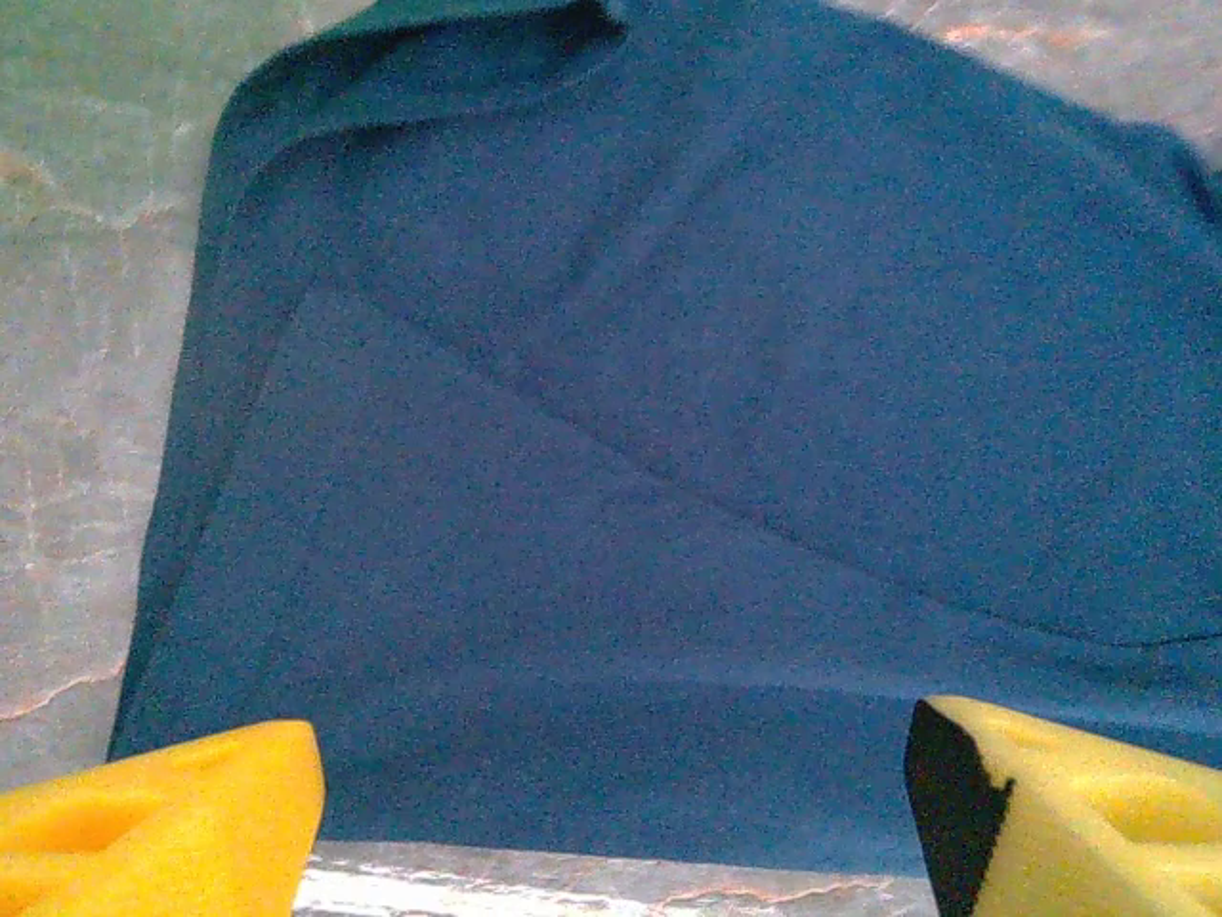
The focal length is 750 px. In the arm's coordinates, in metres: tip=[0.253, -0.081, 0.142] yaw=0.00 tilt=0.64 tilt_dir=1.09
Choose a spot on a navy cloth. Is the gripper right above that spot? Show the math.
Navy cloth: pixel (688, 383)
Spot straight below the gripper: (469, 629)
Offset right in the picture ~ 0.070 m
Offset up in the picture ~ 0.076 m
Picture right, in the arm's axes = (cos(yaw), sin(yaw)) = (cos(0.00), sin(0.00)) = (1.000, 0.000)
Picture up, in the arm's axes = (-sin(yaw), cos(yaw)) = (0.000, 1.000)
Move = offset right * picture right + offset up * picture up = 0.070 * (1.000, 0.000) + 0.076 * (0.000, 1.000) = (0.070, 0.076) m
Goal = tip + move = (0.253, -0.081) + (0.070, 0.076) = (0.323, -0.005) m
Distance to move = sqrt(0.070**2 + 0.076**2) = 0.103 m
Lined up (within 0.02 m)? 0.103 >= 0.02, so no
